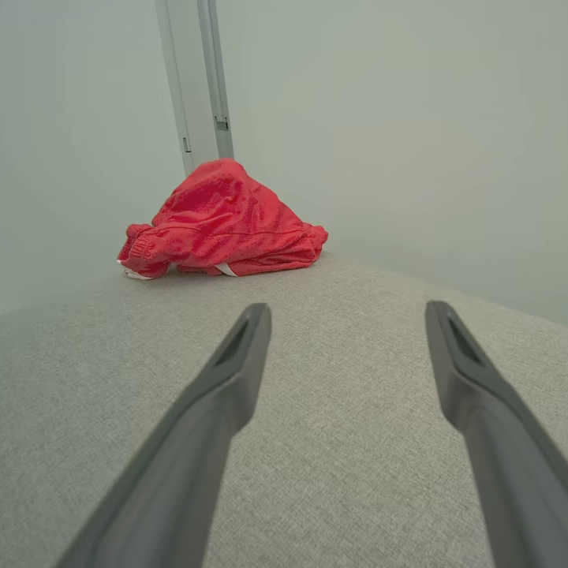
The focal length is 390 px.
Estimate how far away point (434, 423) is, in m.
0.260
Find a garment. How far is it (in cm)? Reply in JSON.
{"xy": [226, 229], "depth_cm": 45.3}
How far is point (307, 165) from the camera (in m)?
0.926
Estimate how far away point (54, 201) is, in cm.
80.9
